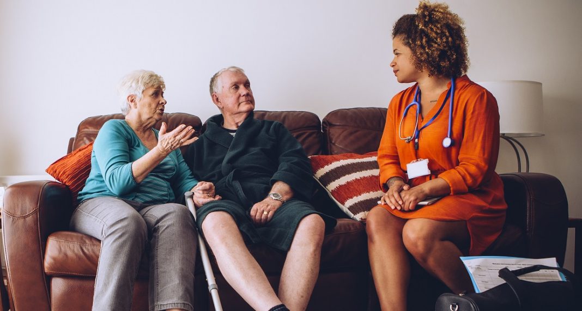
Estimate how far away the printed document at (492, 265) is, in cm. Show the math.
Endpoints: (469, 276), (562, 273)
Real size ≈ 29.4 cm
Apparent size = √((562 - 469)² + (276 - 273)²) = 93 px
Focal length ≈ 430 px
Depth = focal length · real size / apparent size = 430 · 29.4 / 93 = 135.9 cm
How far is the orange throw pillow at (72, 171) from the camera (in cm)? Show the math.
Endpoints: (93, 142), (60, 183)
Real size ≈ 23.4 cm
Apparent size = √((93 - 60)² + (183 - 142)²) = 53 px
Depth = focal length · real size / apparent size = 430 · 23.4 / 53 = 189.8 cm
